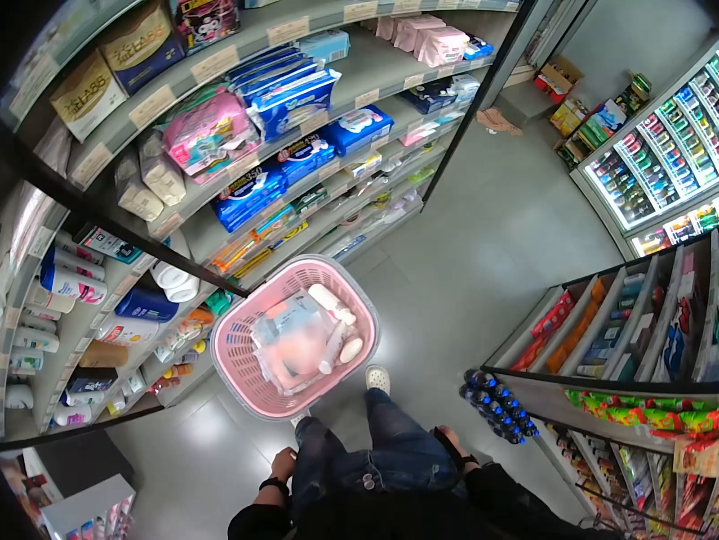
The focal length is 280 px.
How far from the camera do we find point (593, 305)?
932 millimetres

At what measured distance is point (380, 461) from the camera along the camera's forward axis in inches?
15.31

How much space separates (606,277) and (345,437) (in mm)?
1544

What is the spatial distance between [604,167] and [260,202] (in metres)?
2.261

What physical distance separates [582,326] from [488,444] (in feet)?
3.151

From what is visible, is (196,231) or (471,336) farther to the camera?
(471,336)

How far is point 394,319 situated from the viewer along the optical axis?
151.6 centimetres

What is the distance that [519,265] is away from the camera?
1.478 metres

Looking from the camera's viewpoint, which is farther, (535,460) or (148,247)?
(535,460)

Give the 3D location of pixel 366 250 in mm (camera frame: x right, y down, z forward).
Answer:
(36, -95, 1374)

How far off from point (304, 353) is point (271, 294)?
0.182 metres

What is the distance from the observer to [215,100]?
12.48 inches

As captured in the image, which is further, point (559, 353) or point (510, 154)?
point (510, 154)

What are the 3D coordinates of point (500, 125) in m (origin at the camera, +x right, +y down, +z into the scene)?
(1.026, -1.100, 1.663)

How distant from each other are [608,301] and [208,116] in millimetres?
1358

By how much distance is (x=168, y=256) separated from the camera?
1.353ft

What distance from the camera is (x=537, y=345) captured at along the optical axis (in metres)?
1.159

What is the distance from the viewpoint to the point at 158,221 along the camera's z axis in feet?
1.209

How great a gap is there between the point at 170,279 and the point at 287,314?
34.2cm

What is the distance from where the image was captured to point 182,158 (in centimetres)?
31.6

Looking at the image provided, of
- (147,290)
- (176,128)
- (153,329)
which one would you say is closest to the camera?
(176,128)

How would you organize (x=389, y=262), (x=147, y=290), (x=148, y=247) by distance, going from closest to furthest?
(x=148, y=247) < (x=147, y=290) < (x=389, y=262)

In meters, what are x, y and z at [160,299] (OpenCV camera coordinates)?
(-0.498, 0.067, 0.556)
